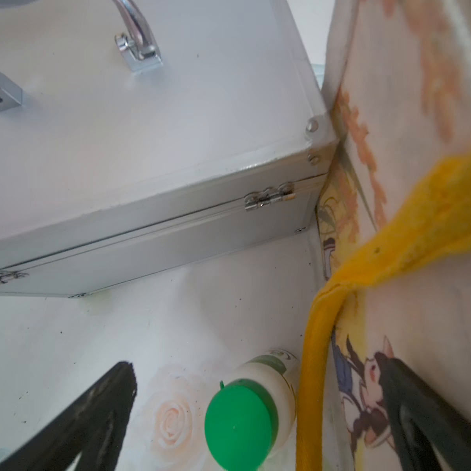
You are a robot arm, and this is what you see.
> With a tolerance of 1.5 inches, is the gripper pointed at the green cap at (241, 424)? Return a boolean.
False
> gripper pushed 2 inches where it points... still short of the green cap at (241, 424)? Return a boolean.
False
